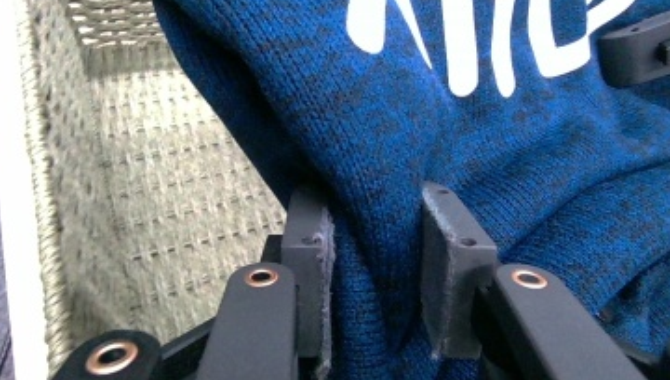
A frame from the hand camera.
distance between pixel (118,244) and pixel (168,148) (mm):
84
pixel (120,233)–pixel (23,230) distance (mm):
58
distant one of pixel (388,88), pixel (120,233):
pixel (120,233)
range to pixel (23,230) (mm):
254
real distance pixel (17,312) to pixel (388,88) (mm):
258
